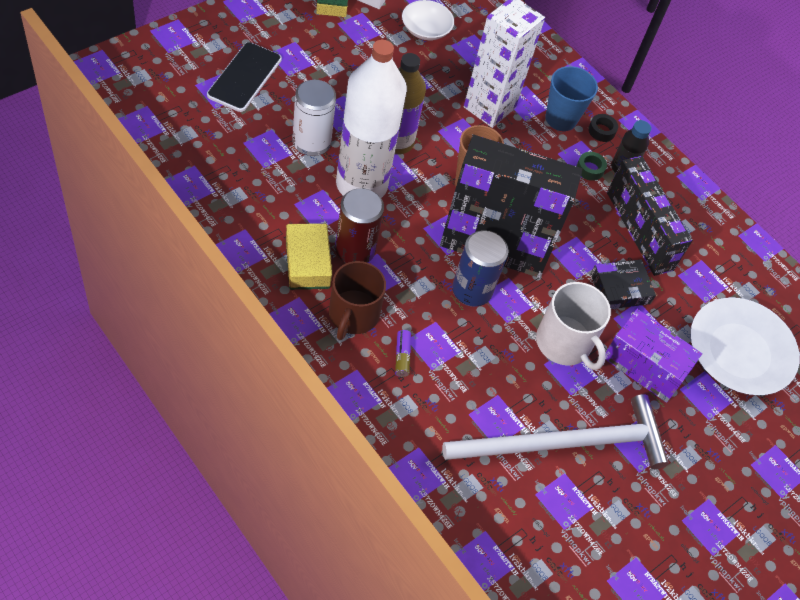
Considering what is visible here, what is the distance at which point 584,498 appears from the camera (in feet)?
4.94

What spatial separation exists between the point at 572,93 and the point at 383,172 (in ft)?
1.39

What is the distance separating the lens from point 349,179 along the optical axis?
5.557 feet

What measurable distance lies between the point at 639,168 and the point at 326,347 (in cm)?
60.4

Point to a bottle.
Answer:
[371, 122]

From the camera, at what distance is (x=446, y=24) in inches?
77.42

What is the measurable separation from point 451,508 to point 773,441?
0.52 m

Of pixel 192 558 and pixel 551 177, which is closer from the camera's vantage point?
pixel 551 177

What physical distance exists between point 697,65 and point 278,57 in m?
1.79

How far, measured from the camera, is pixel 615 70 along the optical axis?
3.17 m

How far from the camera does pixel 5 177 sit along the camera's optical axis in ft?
8.78

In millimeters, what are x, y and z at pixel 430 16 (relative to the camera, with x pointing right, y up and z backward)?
(58, 537, -1982)

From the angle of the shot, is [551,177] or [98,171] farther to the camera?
[98,171]

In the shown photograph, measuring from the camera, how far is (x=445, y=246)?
170.4 centimetres

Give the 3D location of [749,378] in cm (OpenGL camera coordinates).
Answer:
(54.9, -12.3, -164.5)

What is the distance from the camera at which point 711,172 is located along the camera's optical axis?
9.839 feet

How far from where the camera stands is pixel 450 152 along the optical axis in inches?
71.58

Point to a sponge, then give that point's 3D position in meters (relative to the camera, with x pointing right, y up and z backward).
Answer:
(308, 256), at (-0.141, 0.067, -1.617)

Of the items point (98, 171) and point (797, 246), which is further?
point (797, 246)
